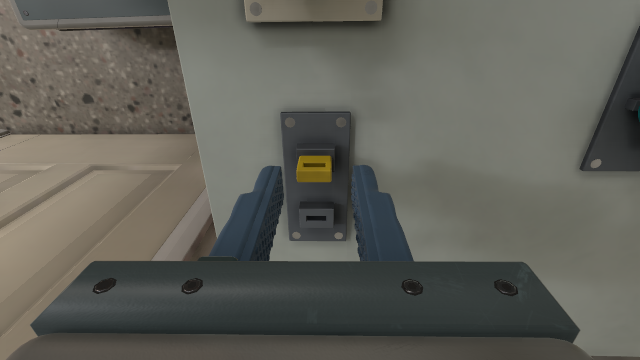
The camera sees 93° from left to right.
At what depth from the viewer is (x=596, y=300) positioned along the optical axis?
260 millimetres

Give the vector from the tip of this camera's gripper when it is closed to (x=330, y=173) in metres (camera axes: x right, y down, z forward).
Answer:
(0.007, -0.005, 0.007)

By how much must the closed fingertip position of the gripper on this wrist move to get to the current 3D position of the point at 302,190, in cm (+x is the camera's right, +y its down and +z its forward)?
(-1.1, 0.6, 4.9)

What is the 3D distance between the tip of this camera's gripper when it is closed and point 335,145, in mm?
42

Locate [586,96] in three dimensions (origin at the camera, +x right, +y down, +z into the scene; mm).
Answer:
(160, -50, 183)

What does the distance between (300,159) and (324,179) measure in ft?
0.072

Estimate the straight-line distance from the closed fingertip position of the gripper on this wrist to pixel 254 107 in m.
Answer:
0.067

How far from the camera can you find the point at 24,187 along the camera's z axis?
2.206 ft

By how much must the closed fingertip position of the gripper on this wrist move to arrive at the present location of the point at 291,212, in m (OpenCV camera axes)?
(-0.019, 0.023, 0.058)

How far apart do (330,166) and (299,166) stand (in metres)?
0.018

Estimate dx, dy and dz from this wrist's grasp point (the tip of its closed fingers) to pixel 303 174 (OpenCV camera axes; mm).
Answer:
(-8, -4, 8)

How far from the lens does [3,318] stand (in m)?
0.381

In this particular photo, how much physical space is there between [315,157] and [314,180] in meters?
0.019

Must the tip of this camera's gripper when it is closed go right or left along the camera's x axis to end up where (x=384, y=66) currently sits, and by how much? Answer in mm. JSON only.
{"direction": "right", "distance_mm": 39}

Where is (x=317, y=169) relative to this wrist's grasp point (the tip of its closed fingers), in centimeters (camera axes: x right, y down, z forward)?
(0.0, -0.7, 0.7)

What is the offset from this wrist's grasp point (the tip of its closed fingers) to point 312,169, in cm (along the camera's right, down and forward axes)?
(-0.3, -0.7, 0.7)

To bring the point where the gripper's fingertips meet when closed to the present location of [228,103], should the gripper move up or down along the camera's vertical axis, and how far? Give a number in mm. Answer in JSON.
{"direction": "up", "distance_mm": 49}

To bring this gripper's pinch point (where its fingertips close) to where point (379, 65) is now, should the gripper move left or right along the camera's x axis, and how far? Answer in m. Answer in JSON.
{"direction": "right", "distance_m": 0.036}

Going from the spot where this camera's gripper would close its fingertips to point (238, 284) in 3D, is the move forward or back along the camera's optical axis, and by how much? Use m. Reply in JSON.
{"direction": "back", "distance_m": 0.093}

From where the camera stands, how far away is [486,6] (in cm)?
16.3
